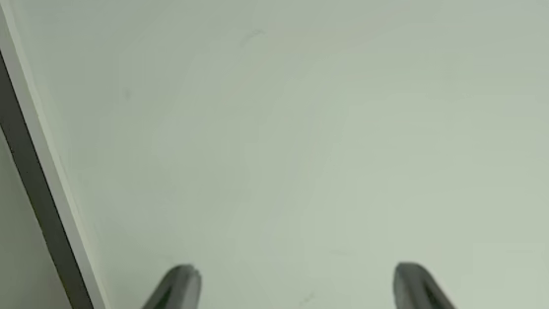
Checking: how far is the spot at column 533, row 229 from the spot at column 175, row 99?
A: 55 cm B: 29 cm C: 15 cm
A
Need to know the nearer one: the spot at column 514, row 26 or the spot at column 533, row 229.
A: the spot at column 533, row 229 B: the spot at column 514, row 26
B
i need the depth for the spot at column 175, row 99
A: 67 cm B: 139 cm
A
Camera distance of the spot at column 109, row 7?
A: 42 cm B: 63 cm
B
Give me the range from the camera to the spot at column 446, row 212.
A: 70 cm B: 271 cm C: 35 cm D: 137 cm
A
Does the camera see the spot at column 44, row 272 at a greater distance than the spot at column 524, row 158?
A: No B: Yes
B
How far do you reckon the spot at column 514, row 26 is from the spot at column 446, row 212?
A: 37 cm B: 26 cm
B
